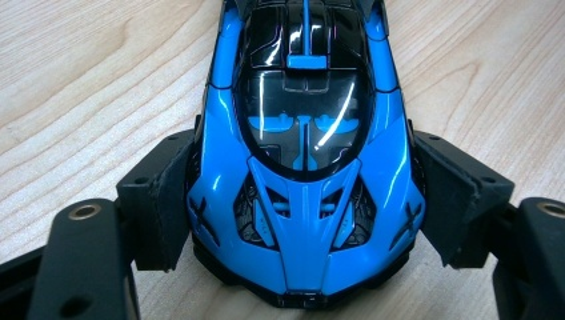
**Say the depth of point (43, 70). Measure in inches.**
5.2

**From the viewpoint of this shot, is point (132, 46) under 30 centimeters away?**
Yep

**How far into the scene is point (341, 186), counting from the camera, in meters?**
0.080

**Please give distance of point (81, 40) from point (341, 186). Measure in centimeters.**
14.3

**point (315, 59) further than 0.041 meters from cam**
Yep

